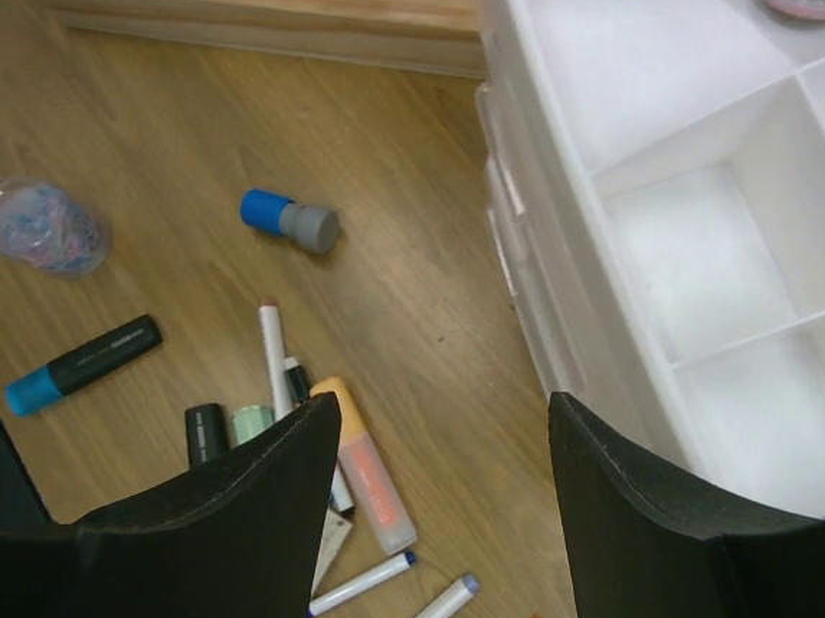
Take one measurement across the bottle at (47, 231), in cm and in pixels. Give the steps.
Real span ≈ 5.3 cm
Opposite edges: (34, 266), (63, 192)
Span in pixels = √((63 - 34)² + (266 - 192)²) = 79 px
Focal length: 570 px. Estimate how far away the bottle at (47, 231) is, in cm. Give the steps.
Depth = focal length × real span / span in pixels = 570 × 5.3 / 79 = 38.2 cm
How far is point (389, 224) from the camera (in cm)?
41.3
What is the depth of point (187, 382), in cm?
39.3
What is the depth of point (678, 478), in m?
0.09
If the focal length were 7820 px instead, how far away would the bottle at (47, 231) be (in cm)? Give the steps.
Depth = focal length × real span / span in pixels = 7820 × 5.3 / 79 = 524.6 cm
